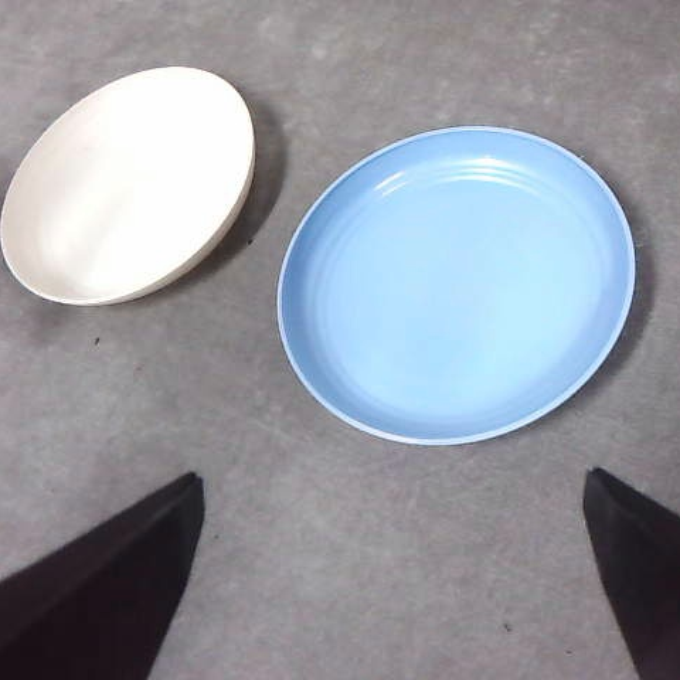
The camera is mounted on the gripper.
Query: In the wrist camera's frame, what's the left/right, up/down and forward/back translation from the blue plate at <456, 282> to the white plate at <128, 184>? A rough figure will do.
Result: Left 23 centimeters, then up 8 centimeters, then forward 11 centimeters
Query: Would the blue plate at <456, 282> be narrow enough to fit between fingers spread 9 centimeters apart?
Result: Nope
